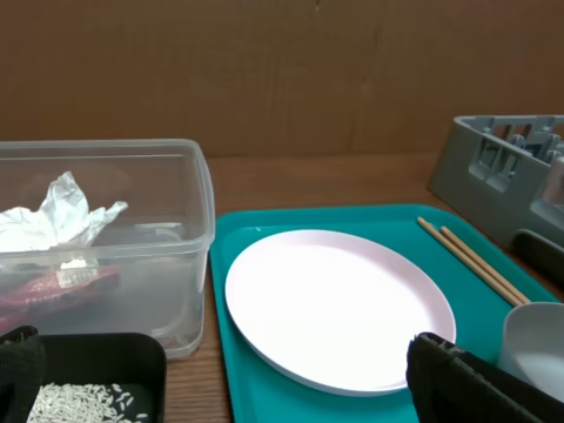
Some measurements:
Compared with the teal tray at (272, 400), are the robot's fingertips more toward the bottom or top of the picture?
top
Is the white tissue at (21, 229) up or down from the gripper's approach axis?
down
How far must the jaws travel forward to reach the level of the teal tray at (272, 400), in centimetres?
10.9 centimetres
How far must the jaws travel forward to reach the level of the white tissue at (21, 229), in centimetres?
22.7 centimetres
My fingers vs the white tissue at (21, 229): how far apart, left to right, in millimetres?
left by 184 millimetres
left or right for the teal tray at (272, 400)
right
